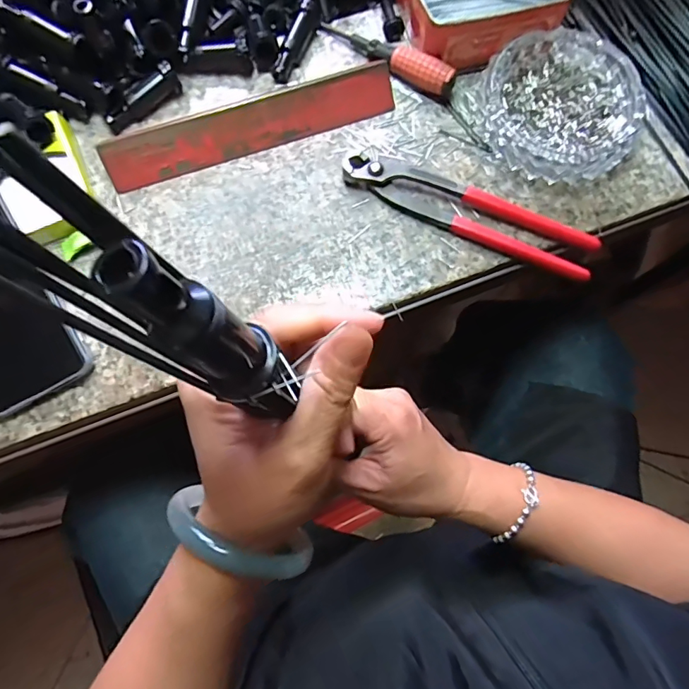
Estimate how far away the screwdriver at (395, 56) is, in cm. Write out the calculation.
Opposite edges: (321, 24), (452, 85)
Actual size across the view ≈ 11.9 cm
Size in pixels = √((452 − 321)² + (85 − 24)²) = 145 px
Focal length ≈ 480 px
Depth = focal length × actual size ÷ size in pixels = 480 × 11.9 ÷ 145 = 39.4 cm
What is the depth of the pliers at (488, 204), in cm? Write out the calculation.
Opposite edges: (342, 174), (591, 274)
Actual size across the view ≈ 20.4 cm
Size in pixels = √((591 − 342)² + (274 − 174)²) = 268 px
Depth = focal length × actual size ÷ size in pixels = 480 × 20.4 ÷ 268 = 36.5 cm
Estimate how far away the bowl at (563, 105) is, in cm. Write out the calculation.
Opposite edges: (481, 108), (646, 108)
Actual size across the view ≈ 12.7 cm
Size in pixels = 646 − 481 = 165 px
Depth = focal length × actual size ÷ size in pixels = 480 × 12.7 ÷ 165 = 36.9 cm
